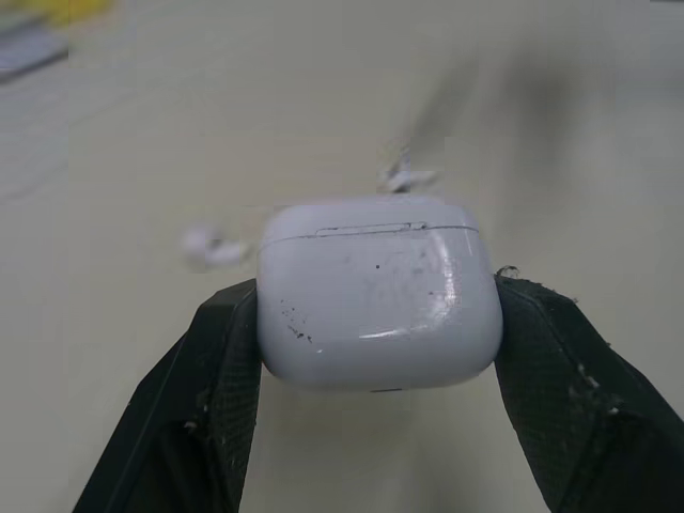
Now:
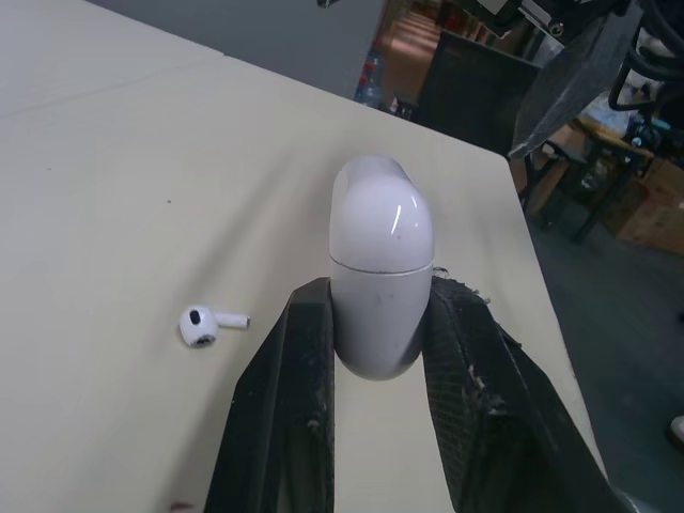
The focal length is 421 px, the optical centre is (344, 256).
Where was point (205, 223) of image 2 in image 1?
[411, 103]
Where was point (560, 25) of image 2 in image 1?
out of view
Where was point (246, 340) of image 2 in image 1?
[456, 181]
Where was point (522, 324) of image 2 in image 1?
out of view
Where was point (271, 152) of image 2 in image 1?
[460, 42]
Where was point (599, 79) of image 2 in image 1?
out of view
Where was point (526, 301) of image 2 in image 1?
out of view
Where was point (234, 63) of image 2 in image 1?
out of view
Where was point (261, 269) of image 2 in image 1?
[462, 134]
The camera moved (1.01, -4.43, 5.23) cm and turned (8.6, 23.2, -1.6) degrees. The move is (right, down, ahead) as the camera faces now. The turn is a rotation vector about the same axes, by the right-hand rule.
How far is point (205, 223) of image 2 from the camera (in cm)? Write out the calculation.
Same point in image 1: (411, 103)
Lens distortion: small
With the camera's turn undone = (411, 103) rotated by (-8.6, -23.2, 1.6) degrees = (242, 170)
Disparity in y = 170 - 223 = -53 px
Pixels from centre = 170 - 256 = -86 px
Depth = (focal length * move down - pixels from centre * move ahead) / disparity = (421 * (-4.43) - (-86) * 5.23) / (-53) = (-1865.03 - (-449.78)) / (-53) = -1415.25 / (-53) = 26.7 cm
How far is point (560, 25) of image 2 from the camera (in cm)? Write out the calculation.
Same point in image 1: out of view, so can't triangulate
Estimated depth ≈ 15.9 cm
